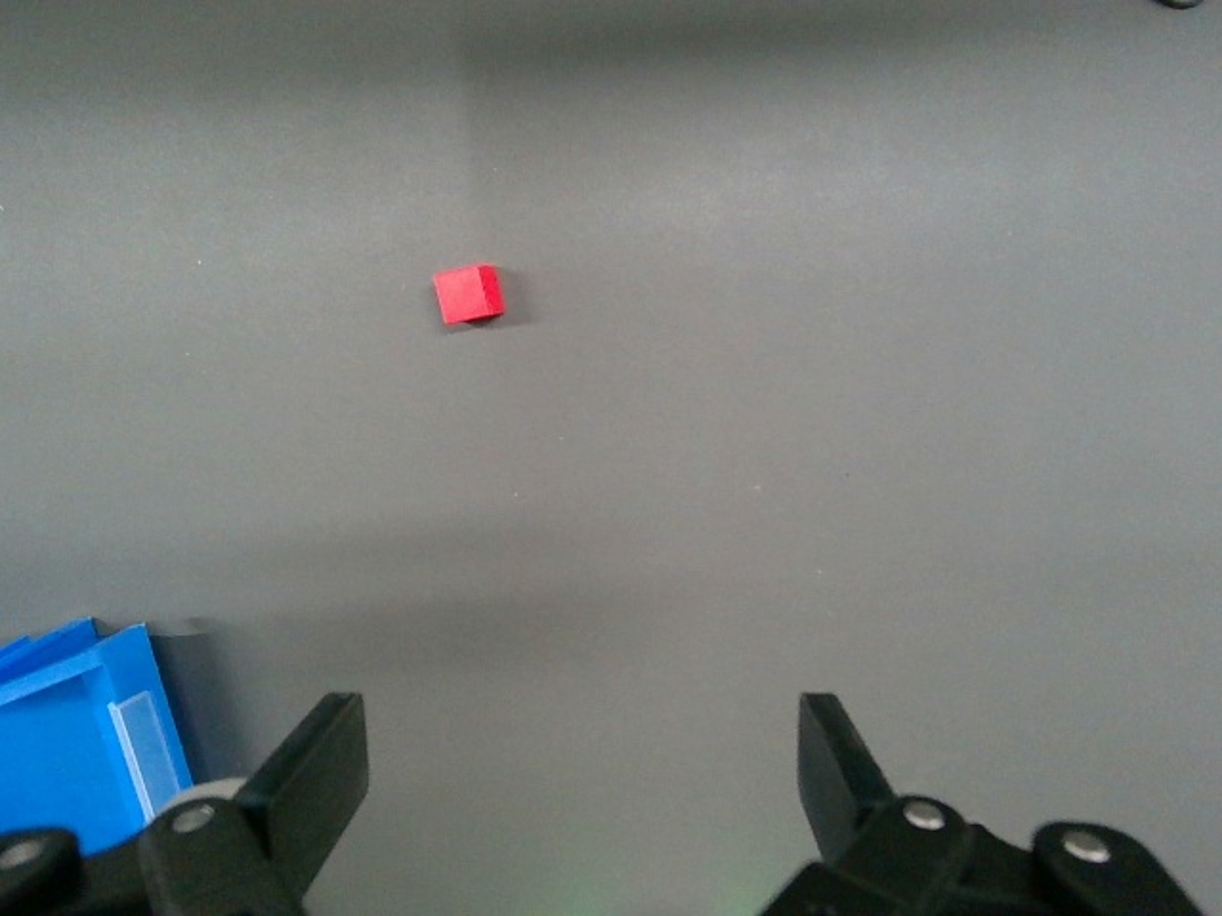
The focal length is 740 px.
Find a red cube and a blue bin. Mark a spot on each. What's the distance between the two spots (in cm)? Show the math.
Red cube: pixel (470, 294), depth ≈ 51.6 cm
Blue bin: pixel (75, 735), depth ≈ 58.7 cm
Gap across the image ≈ 47.3 cm
Depth gap = 58.7 − 51.6 = 7.1 cm
Straight-line distance = √(gap across the image² + depth gap²) = √(47.3² + 7.1²) = 47.8 cm
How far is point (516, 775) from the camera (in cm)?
63.9
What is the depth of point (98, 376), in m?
0.567
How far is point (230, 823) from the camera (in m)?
0.106
